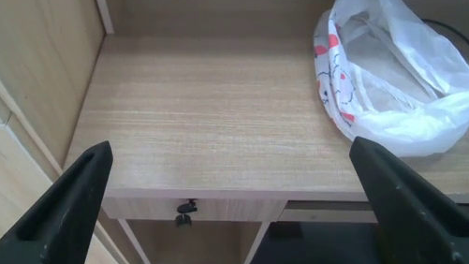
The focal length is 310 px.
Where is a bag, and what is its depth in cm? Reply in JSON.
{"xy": [405, 95], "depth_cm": 49.7}
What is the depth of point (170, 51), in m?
0.550
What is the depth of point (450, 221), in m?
0.087
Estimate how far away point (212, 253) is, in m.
0.950
